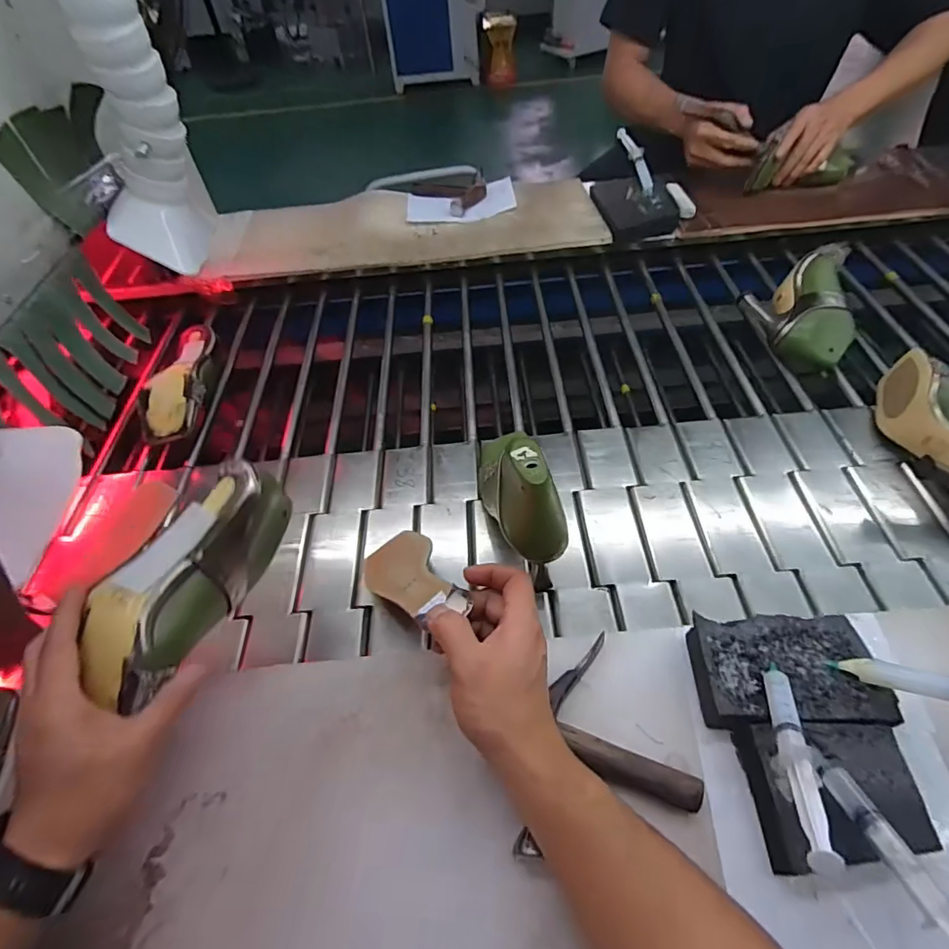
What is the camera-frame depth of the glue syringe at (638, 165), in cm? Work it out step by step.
Edges: (620, 127), (652, 194)
Physical span across the view ≈ 13.6 cm
Span in pixels = sqrt((652 - 620)^2 + (194 - 127)^2) = 74 px
Focal length ≈ 530 px
Depth = focal length * physical span / span in pixels = 530 * 13.6 / 74 = 97.4 cm
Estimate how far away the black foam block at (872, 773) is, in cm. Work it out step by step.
Edges: (736, 724), (940, 848)
Physical span across the view ≈ 16.6 cm
Span in pixels = sqrt((940 - 736)^2 + (848 - 724)^2) = 239 px
Depth = focal length * physical span / span in pixels = 530 * 16.6 / 239 = 36.8 cm
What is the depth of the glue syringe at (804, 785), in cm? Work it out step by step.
Edges: (769, 669), (830, 877)
Physical span across the view ≈ 13.7 cm
Span in pixels = sqrt((830 - 769)^2 + (877 - 669)^2) = 217 px
Depth = focal length * physical span / span in pixels = 530 * 13.7 / 217 = 33.5 cm
